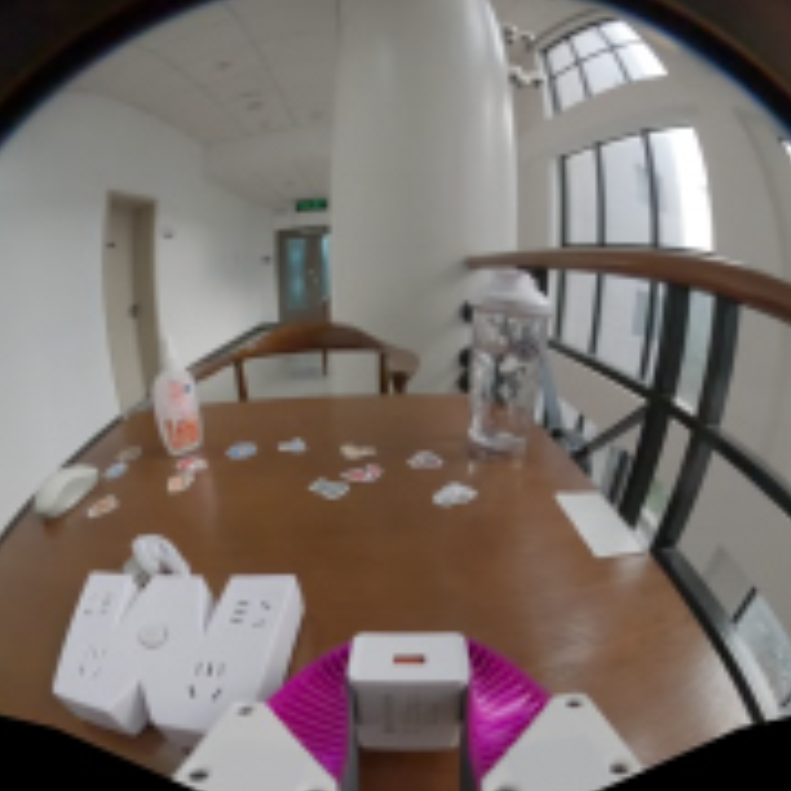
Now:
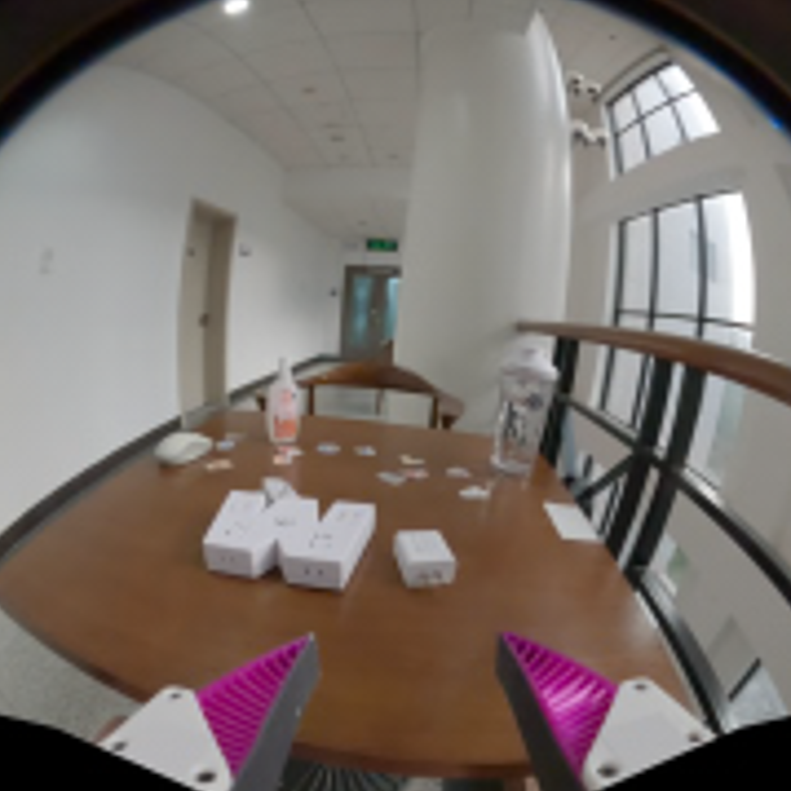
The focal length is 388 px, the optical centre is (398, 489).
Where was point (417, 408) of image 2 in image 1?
[364, 369]
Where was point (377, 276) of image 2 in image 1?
[310, 236]
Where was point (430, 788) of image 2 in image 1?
out of view
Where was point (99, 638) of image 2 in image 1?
out of view
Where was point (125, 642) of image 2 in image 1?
out of view
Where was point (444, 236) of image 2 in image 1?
[373, 176]
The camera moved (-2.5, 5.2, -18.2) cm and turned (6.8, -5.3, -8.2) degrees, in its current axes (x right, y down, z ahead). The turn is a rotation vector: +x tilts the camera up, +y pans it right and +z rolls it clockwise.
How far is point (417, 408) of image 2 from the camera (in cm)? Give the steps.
In image 1: (364, 369)
Lens distortion: small
With the camera's turn undone = (364, 369) rotated by (-6.8, 5.3, 8.2) degrees = (414, 417)
Shift in y = 417 − 408 = 9 px, too small to triangulate
Depth by eye ≈ 181.6 cm
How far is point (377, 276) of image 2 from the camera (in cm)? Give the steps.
In image 1: (310, 236)
Lens distortion: too large to triangulate
Depth by eye ≈ 656.1 cm
